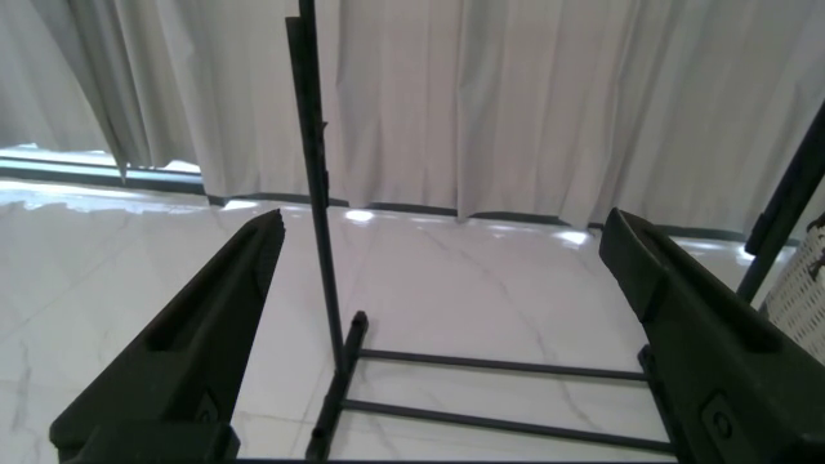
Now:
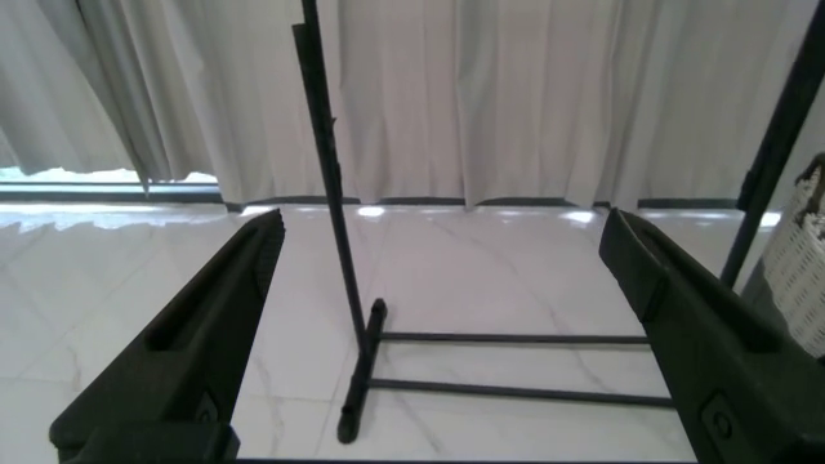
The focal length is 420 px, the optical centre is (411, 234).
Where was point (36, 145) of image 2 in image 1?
[9, 119]
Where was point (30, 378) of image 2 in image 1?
out of view
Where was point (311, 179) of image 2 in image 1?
[298, 178]
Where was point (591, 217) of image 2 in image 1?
[584, 238]
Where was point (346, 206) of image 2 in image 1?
[332, 209]
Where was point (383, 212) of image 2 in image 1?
[372, 217]
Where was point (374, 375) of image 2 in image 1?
[349, 396]
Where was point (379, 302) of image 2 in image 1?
[361, 315]
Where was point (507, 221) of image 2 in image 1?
[499, 236]
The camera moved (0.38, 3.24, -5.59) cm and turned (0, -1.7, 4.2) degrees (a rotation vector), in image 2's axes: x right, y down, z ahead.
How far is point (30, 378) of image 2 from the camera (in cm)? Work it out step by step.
Match in image 1: out of view, so can't triangulate
Depth ≈ 99.9 cm
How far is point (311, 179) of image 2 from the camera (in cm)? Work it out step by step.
Match in image 1: (298, 178)
Lens distortion: small
Without the rotation = (298, 178) rotated by (0, 1.7, -4.2) degrees = (307, 186)
Disparity in y = 186 − 179 = 7 px, too small to triangulate
Depth ≈ 165.5 cm
